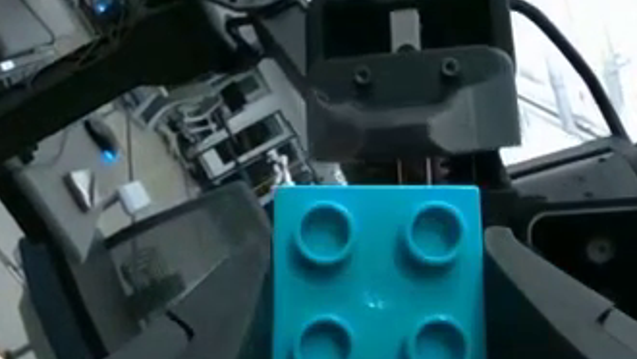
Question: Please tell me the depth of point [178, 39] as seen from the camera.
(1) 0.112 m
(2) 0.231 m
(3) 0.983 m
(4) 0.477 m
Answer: (4)

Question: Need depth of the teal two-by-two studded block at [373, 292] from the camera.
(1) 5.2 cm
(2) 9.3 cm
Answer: (2)

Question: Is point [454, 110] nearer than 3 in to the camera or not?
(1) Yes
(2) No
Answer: (2)

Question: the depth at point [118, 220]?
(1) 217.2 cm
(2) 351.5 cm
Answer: (1)

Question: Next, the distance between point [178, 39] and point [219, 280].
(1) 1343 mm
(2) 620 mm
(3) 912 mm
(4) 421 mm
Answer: (4)

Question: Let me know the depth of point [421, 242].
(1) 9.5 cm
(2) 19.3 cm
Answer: (1)

